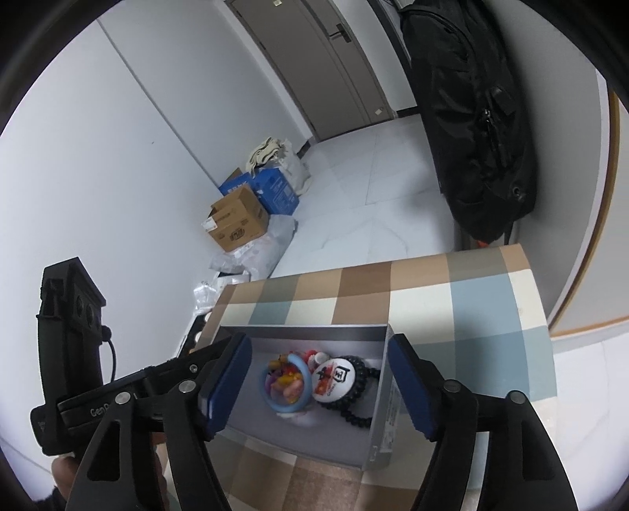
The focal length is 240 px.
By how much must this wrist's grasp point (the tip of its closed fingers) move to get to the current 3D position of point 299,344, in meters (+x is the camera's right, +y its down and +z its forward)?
(-0.021, 0.028, 0.085)

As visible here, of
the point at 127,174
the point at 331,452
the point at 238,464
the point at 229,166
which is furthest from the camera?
the point at 229,166

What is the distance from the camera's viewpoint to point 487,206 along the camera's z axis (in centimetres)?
30.0

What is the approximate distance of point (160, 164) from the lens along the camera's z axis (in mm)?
905

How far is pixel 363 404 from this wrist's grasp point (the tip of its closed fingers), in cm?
9.1

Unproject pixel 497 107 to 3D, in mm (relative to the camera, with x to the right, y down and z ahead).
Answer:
(218, -205, 186)

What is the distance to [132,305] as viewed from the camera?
776mm

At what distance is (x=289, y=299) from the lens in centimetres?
30.8

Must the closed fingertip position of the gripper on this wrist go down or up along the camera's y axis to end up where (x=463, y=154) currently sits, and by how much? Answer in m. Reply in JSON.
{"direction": "up", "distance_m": 0.206}

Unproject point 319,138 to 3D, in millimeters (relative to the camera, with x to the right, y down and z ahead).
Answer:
(-23, -1388, 2221)

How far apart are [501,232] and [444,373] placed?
30.7 cm

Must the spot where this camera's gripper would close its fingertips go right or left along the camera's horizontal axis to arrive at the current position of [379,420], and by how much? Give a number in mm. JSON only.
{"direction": "right", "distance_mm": 32}

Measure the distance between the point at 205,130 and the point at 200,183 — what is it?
0.37 meters

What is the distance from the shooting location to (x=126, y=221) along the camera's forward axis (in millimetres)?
767

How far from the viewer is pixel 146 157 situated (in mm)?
828

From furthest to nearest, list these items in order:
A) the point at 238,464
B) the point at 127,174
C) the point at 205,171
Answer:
the point at 205,171
the point at 127,174
the point at 238,464

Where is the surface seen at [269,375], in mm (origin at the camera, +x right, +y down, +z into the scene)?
(-50, 99, 216)

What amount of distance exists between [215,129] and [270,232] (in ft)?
2.71

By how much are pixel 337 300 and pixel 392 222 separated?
2.567ft

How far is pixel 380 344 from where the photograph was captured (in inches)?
6.88

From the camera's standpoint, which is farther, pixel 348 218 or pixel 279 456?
pixel 348 218

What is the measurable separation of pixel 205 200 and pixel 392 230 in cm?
95.7

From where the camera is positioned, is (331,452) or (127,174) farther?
(127,174)

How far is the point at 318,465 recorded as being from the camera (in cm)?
15.5

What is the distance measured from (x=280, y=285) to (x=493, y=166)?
34.9 centimetres

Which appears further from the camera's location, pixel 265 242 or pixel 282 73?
pixel 282 73

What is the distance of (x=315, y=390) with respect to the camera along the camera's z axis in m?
0.18
